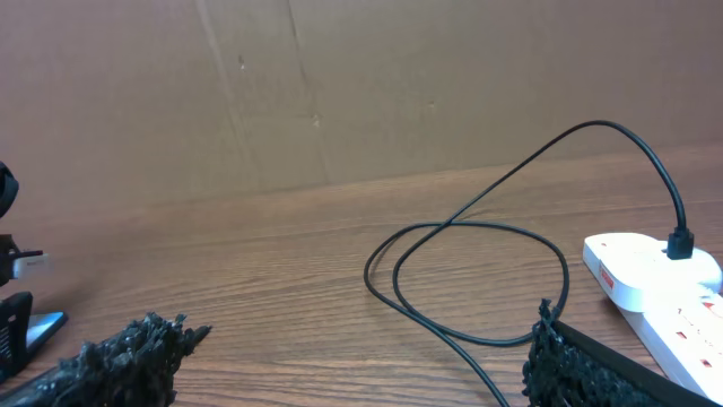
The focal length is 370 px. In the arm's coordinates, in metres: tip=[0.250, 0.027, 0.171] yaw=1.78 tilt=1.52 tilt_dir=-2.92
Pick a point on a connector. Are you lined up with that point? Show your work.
Connector: pixel (681, 239)
Going straight down, the gripper lands: below the image
Gap right in the image ≈ 0.214 m
Gap up in the image ≈ 0.153 m
Image right, in the arm's axes = (cos(yaw), sin(yaw)) = (cos(1.78), sin(1.78)) = (-0.208, 0.978)
Image up, in the arm's axes = (-sin(yaw), cos(yaw)) = (-0.978, -0.208)
Move = gap right × image right + gap up × image up = 0.214 × (-0.208, 0.978) + 0.153 × (-0.978, -0.208) = (-0.194, 0.177) m
Goal = tip + move = (0.250, 0.027) + (-0.194, 0.177) = (0.056, 0.204) m
Length of the move = √((-0.194)² + 0.177²) = 0.263 m
Lined up (within 0.02 m)? 0.263 ≥ 0.02, so no
